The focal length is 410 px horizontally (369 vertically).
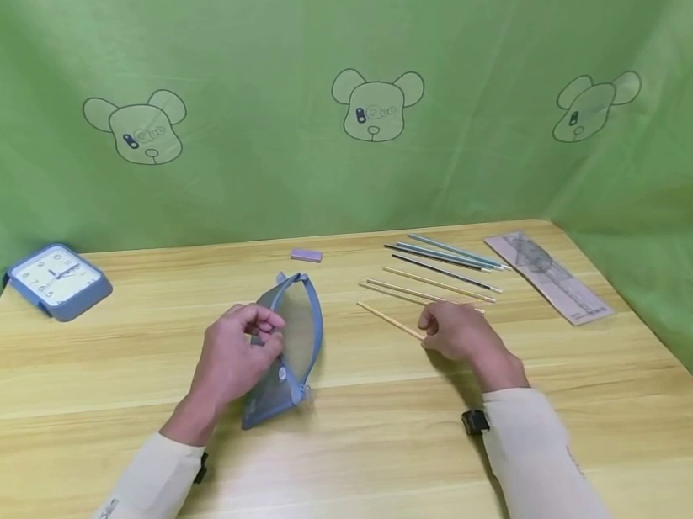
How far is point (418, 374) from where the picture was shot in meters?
0.578

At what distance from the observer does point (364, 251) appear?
745 millimetres

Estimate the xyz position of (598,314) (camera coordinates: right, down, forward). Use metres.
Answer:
(0.388, 0.095, 0.687)

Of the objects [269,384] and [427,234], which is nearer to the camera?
[269,384]

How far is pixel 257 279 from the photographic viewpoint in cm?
69.1

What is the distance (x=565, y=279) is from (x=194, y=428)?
0.637 meters

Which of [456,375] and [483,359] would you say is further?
[456,375]

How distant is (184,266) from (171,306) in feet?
0.297

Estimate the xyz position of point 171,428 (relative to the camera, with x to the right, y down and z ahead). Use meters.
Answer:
(-0.168, 0.181, 0.376)

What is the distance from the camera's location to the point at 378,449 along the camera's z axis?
50.1 cm

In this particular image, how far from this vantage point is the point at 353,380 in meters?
0.563

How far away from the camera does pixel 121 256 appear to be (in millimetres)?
706

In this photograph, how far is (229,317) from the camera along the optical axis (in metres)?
0.444

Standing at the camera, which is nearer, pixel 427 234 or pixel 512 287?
pixel 512 287

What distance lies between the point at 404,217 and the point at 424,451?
0.442 meters

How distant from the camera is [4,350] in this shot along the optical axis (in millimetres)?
539

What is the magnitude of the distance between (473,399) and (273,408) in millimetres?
264

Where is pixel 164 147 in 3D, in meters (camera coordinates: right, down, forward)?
(-0.254, -0.174, 0.540)

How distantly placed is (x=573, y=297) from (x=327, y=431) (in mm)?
463

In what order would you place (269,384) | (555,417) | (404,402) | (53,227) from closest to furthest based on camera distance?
(555,417) → (269,384) → (404,402) → (53,227)

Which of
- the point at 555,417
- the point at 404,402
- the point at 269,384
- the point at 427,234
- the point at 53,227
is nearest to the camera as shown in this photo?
the point at 555,417

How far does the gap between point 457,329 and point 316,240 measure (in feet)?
1.127

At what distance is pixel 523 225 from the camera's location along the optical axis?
0.829 metres
